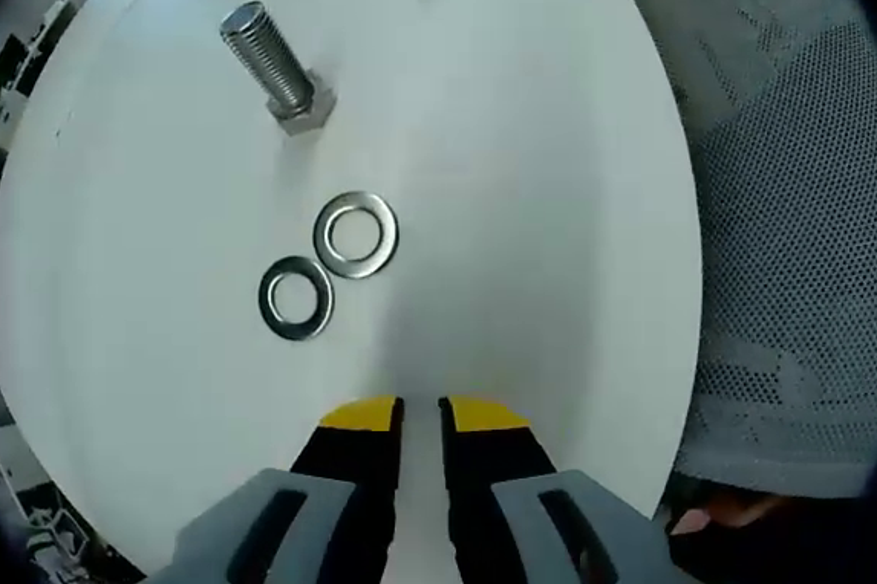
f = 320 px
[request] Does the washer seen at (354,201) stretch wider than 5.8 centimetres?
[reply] no
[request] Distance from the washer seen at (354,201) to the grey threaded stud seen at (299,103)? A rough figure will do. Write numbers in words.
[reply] six centimetres
